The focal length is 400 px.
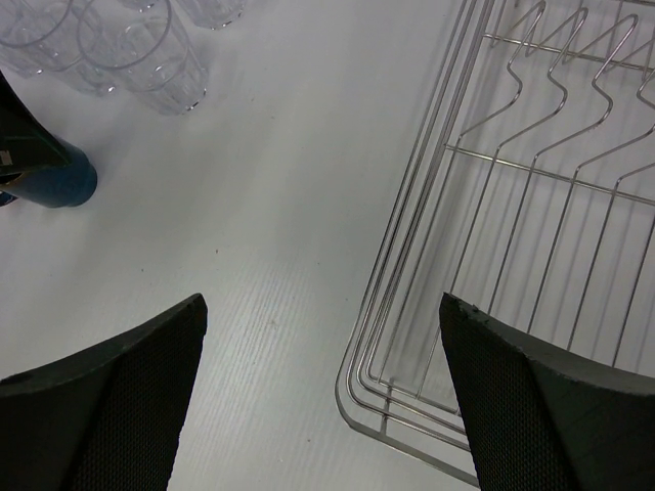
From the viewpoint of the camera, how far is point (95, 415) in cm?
7.9

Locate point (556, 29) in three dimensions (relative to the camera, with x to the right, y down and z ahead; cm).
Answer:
(20.8, -19.6, 35.6)

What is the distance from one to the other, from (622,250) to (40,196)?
49.4 cm

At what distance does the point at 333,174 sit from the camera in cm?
36.1

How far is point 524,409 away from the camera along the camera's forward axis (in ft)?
0.275

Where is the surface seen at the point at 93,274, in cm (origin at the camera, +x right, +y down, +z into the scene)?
(-22.0, 2.7, 37.7)

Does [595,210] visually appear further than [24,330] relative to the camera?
No

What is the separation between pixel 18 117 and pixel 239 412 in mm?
287

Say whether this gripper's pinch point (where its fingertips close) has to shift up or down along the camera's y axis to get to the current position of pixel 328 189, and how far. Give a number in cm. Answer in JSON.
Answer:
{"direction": "up", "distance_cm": 7.2}

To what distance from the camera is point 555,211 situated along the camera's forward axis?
1.070 feet

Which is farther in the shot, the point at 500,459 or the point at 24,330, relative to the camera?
the point at 24,330

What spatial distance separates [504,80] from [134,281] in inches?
15.06

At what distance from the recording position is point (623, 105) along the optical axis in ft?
1.094

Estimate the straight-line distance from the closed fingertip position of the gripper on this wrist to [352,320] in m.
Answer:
0.191

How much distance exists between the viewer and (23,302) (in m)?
0.382

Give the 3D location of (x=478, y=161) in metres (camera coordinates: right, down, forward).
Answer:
(0.132, -0.074, 0.343)

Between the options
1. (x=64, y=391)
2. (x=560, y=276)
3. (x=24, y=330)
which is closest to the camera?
(x=64, y=391)

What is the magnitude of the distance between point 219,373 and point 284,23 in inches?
13.51

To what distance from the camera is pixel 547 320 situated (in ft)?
1.021

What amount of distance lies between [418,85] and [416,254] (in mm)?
157

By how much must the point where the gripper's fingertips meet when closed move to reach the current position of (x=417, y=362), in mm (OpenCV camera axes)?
(75, 72, 171)

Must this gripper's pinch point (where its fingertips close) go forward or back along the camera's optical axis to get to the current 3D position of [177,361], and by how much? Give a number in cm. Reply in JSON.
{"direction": "back", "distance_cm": 2.9}

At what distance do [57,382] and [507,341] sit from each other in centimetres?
9.6

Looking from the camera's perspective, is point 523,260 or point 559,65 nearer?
point 523,260

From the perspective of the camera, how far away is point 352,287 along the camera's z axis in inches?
13.35

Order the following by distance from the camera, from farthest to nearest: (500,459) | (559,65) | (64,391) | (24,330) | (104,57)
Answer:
(104,57)
(24,330)
(559,65)
(500,459)
(64,391)

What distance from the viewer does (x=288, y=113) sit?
1.245 ft
